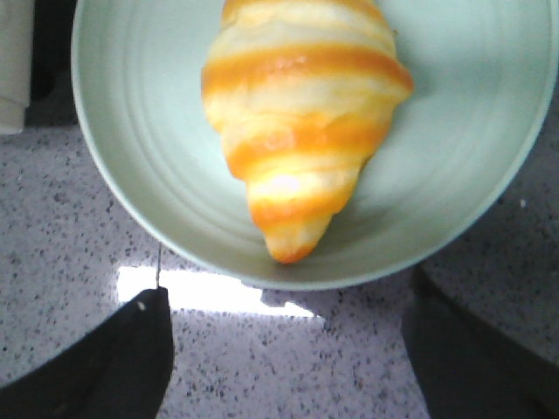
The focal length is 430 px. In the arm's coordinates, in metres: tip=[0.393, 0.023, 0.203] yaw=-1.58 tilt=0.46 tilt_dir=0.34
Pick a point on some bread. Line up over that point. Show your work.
Bread: pixel (306, 82)
Where the gripper would land: (309, 288)
Error right in the image: about 0.003 m
Error up in the image: about 0.074 m
Image right, in the arm's axes = (cos(yaw), sin(yaw)) = (cos(-1.58), sin(-1.58)) = (-0.009, -1.000)
Image up, in the arm's axes = (-sin(yaw), cos(yaw)) = (1.000, -0.009)
Move = error right * image right + error up * image up = 0.003 * (-0.009, -1.000) + 0.074 * (1.000, -0.009) = (0.074, -0.004) m
Goal = tip + move = (0.393, 0.023) + (0.074, -0.004) = (0.467, 0.019) m
Distance to move = sqrt(0.074^2 + (-0.004)^2) = 0.074 m
Lined up to begin with (within 0.02 m)? 0.074 >= 0.02, so no
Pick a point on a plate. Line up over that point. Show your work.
Plate: pixel (480, 57)
Where the gripper would land: (309, 288)
Error right in the image: about 0.072 m
Error up in the image: about 0.094 m
Image right, in the arm's axes = (cos(yaw), sin(yaw)) = (cos(-1.58), sin(-1.58)) = (-0.009, -1.000)
Image up, in the arm's axes = (-sin(yaw), cos(yaw)) = (1.000, -0.009)
Move = error right * image right + error up * image up = 0.072 * (-0.009, -1.000) + 0.094 * (1.000, -0.009) = (0.093, -0.073) m
Goal = tip + move = (0.393, 0.023) + (0.093, -0.073) = (0.486, -0.050) m
Distance to move = sqrt(0.093^2 + (-0.073)^2) = 0.118 m
Lined up to begin with (within 0.02 m)? 0.118 >= 0.02, so no
